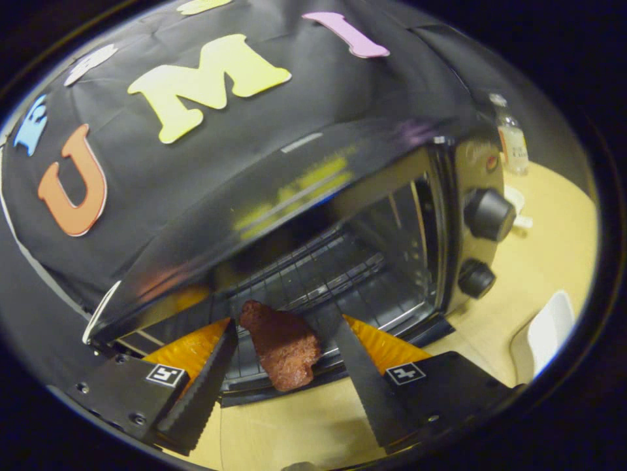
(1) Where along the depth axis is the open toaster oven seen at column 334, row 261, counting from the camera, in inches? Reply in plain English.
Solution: The range from the camera to the open toaster oven seen at column 334, row 261 is 10.1 inches.
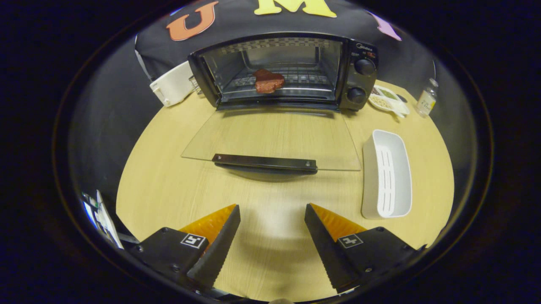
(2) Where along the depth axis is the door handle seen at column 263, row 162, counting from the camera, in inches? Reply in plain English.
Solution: The range from the camera to the door handle seen at column 263, row 162 is 6.6 inches.
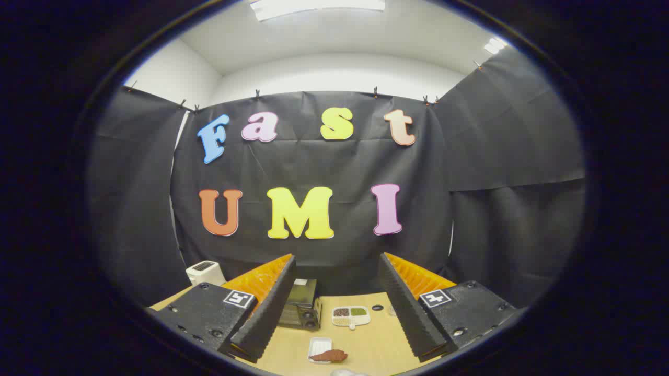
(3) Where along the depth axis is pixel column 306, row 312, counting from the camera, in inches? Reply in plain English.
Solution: The range from the camera to pixel column 306, row 312 is 15.1 inches.
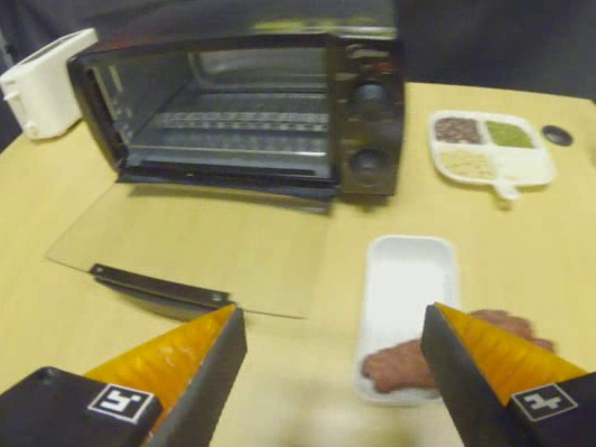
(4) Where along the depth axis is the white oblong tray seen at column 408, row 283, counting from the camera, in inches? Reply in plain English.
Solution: The range from the camera to the white oblong tray seen at column 408, row 283 is 11.5 inches.
